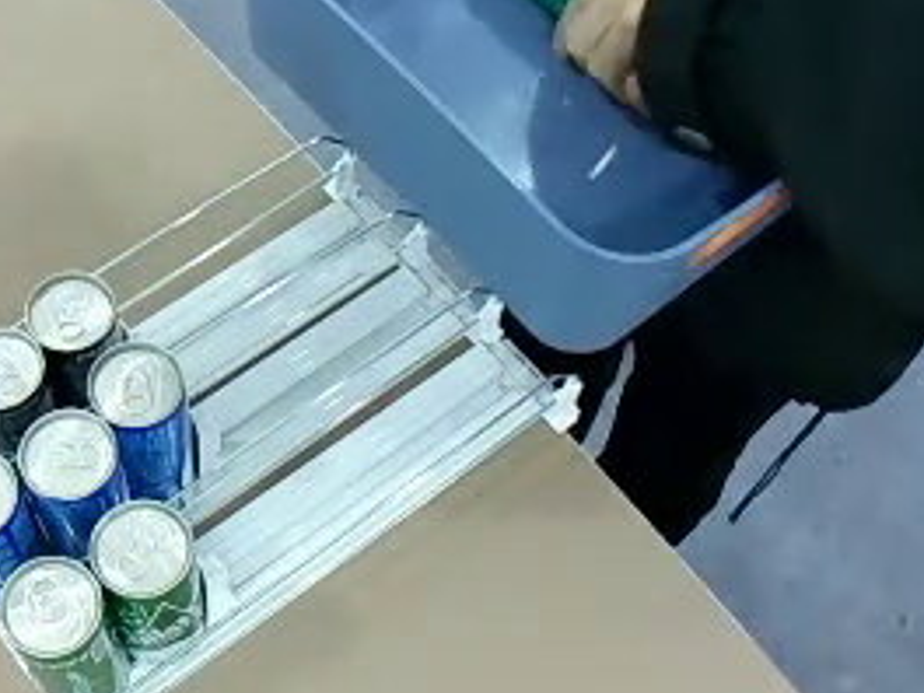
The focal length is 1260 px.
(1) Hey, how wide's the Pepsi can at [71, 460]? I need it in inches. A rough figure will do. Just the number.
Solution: 2
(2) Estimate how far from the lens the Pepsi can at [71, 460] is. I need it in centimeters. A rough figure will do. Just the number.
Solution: 64
